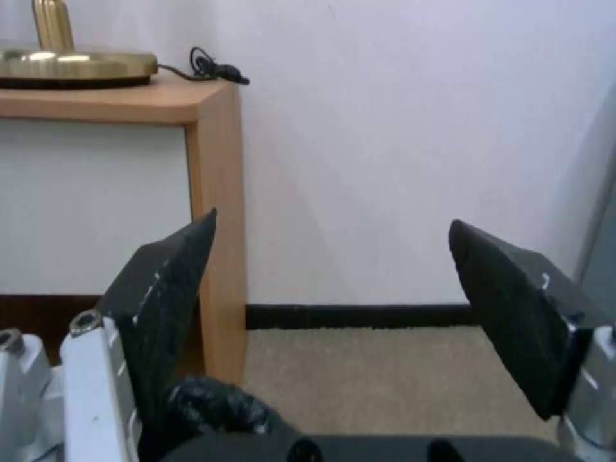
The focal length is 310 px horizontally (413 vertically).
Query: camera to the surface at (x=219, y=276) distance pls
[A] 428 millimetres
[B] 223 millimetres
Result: A
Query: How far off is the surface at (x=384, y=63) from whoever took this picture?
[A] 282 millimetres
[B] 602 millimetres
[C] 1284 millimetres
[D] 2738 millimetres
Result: B
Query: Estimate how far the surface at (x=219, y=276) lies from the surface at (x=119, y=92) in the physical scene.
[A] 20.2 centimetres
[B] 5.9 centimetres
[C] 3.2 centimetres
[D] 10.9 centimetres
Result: A
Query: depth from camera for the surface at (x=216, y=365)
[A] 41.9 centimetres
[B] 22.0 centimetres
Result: A
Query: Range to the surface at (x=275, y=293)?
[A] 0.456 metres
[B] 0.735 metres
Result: B
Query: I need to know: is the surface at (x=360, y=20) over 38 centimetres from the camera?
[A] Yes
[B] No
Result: A
